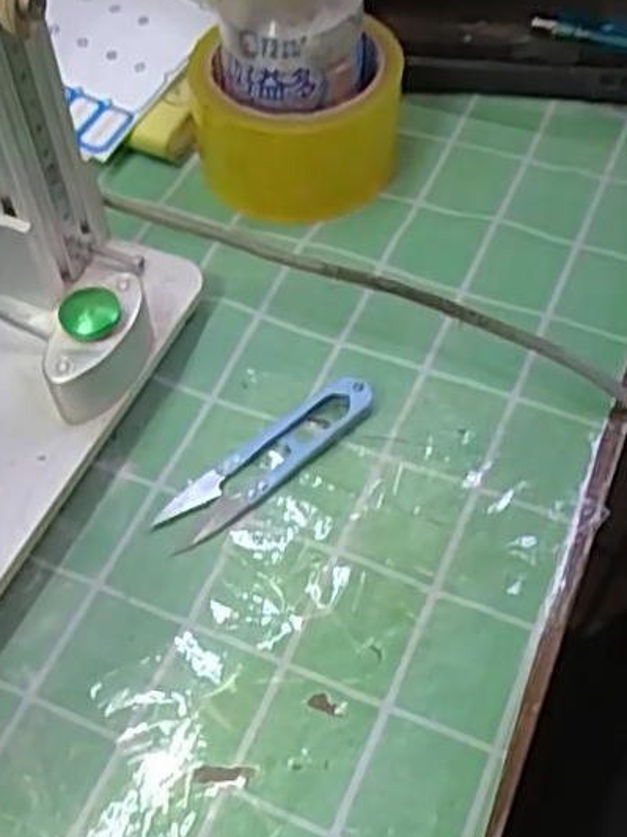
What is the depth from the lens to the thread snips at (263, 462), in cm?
36.1
